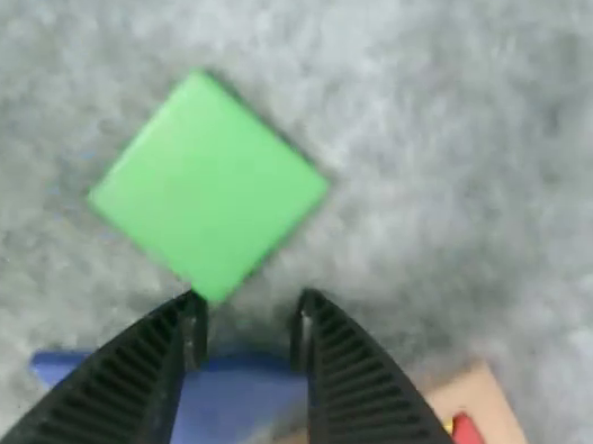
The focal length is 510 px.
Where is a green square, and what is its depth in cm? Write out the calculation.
Pixel: (208, 183)
Edge pixels: (139, 130), (277, 246)
Size in pixels = √((277 − 139)² + (246 − 130)²) = 180 px
Physical size ≈ 3.5 cm
Distance = focal length × physical size ÷ size in pixels = 510 × 3.5 ÷ 180 = 9.9 cm
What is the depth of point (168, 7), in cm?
9.4
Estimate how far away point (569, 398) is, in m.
0.128
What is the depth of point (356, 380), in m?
0.095
